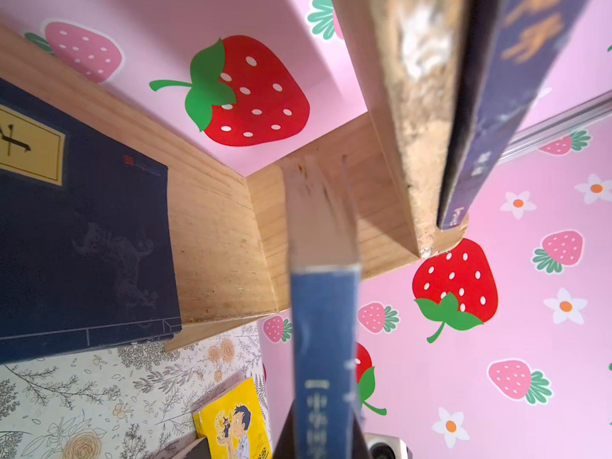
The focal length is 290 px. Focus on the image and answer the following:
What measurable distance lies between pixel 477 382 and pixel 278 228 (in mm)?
461

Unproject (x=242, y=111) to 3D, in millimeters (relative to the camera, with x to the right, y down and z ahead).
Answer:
(-92, -162, 438)

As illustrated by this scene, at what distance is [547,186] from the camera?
565mm

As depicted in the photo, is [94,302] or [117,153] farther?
[117,153]

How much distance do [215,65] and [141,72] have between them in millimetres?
84

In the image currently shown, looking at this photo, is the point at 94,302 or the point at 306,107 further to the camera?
the point at 306,107

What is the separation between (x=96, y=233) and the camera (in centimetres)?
19.3

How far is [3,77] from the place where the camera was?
19.4 centimetres

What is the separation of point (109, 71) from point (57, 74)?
0.454ft

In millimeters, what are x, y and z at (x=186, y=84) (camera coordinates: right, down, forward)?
(-150, -171, 383)

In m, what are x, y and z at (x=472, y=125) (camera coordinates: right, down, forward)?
(0.040, -0.023, 0.067)

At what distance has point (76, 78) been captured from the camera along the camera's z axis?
9.73 inches

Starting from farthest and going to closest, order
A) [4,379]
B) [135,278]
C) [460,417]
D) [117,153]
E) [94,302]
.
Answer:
[460,417] → [4,379] → [117,153] → [135,278] → [94,302]

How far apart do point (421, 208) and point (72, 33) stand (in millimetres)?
379

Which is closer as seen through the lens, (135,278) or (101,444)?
(135,278)

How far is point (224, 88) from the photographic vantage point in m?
0.401

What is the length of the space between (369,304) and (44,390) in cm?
53.9

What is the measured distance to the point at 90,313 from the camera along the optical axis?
173 mm

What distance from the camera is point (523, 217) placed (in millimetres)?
565

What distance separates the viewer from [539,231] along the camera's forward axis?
0.543 m

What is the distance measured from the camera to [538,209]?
1.830 feet

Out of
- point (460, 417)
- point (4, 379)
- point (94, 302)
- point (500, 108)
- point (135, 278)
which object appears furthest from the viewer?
point (460, 417)

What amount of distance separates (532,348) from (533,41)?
2.035ft
